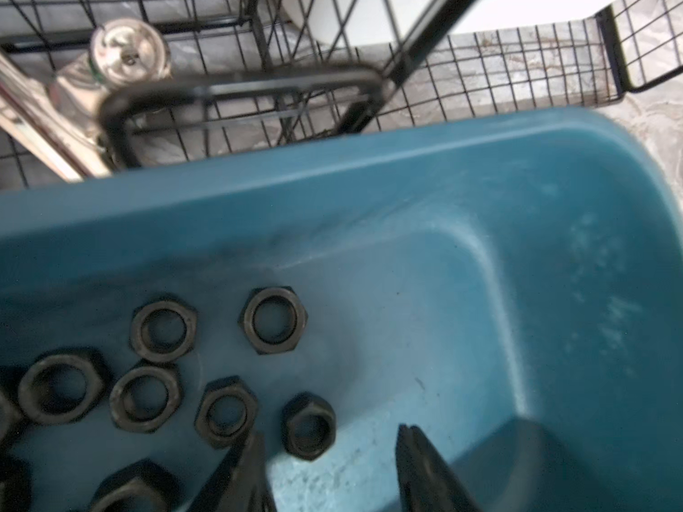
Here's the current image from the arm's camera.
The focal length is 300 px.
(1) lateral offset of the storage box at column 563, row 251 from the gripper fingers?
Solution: Right: 8.2 cm.
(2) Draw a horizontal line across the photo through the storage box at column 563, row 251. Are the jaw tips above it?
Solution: No.
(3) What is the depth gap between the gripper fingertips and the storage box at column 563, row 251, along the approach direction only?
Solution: 3.5 cm.
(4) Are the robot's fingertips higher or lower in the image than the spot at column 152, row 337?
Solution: Lower.
